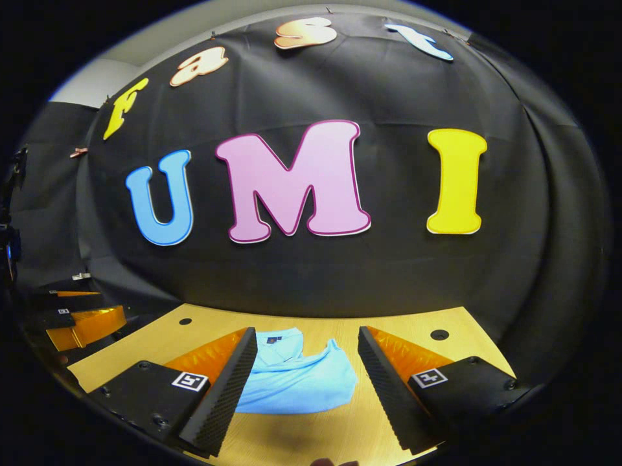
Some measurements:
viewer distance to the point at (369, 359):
11 cm
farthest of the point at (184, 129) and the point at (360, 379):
The point at (184, 129)
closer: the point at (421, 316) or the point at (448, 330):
The point at (448, 330)
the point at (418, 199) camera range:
45 cm
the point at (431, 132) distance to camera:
39 cm
